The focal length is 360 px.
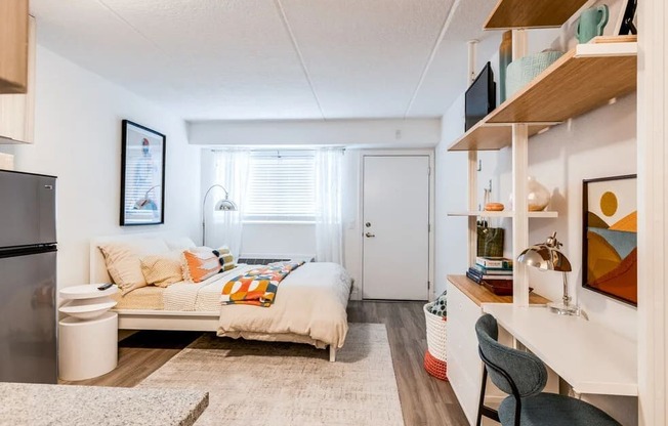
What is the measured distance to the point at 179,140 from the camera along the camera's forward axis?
4609mm

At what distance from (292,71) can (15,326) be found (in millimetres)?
2535

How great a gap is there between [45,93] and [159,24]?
1.12m

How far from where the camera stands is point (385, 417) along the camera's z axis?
2.15m

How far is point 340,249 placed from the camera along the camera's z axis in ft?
16.6

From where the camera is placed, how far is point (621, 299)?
4.49 feet

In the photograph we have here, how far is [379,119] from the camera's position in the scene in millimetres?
4637

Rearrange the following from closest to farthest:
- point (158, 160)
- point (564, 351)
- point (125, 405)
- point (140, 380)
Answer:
point (125, 405)
point (564, 351)
point (140, 380)
point (158, 160)

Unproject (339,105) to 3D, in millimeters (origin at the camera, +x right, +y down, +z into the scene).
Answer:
(64, -1211, 4043)

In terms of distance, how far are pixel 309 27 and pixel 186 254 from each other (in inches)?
88.4

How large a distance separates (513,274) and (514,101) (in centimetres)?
87

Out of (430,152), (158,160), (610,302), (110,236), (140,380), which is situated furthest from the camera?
(430,152)

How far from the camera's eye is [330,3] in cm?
205

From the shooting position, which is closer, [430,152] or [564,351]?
[564,351]

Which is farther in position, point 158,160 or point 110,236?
point 158,160

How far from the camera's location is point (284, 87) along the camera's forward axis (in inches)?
136

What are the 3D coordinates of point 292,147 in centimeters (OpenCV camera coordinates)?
(-59, -92, 505)

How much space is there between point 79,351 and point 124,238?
109 cm

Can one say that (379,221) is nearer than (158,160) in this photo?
No

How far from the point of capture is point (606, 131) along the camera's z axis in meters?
1.50

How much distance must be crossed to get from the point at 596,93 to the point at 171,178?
14.0 ft

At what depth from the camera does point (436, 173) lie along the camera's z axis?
16.0ft

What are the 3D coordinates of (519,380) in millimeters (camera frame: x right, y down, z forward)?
(612, 552, 1177)
